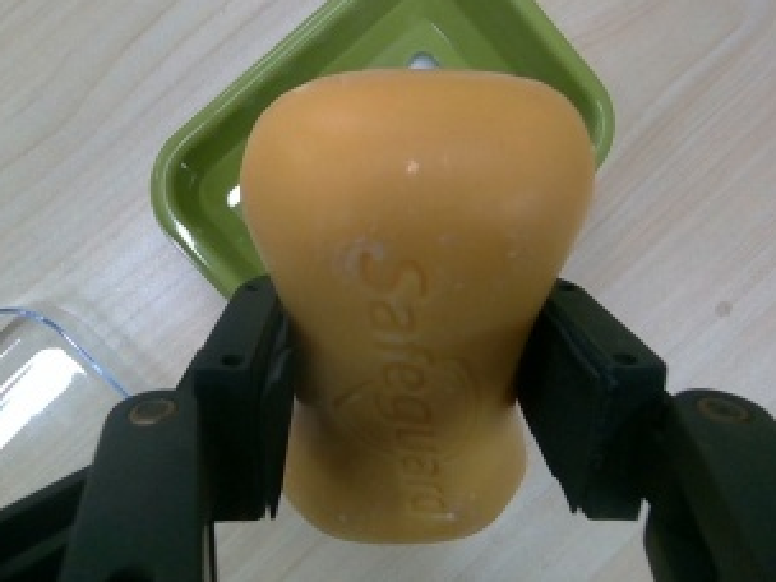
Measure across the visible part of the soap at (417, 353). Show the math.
Physical size: about 7.5 cm
Edge pixels: (417, 70), (417, 542)
Size in pixels = 542 - 70 = 472 px
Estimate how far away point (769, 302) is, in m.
0.218
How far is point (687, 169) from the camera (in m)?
0.212
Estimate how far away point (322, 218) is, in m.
0.072
